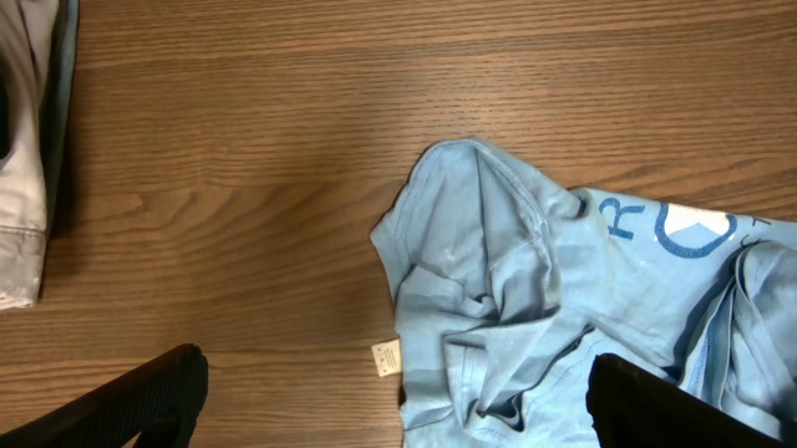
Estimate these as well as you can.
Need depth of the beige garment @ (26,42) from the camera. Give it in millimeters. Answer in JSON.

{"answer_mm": 232}

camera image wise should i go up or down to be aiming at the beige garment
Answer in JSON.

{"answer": "up"}

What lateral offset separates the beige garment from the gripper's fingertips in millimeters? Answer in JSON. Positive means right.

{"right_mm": -215}

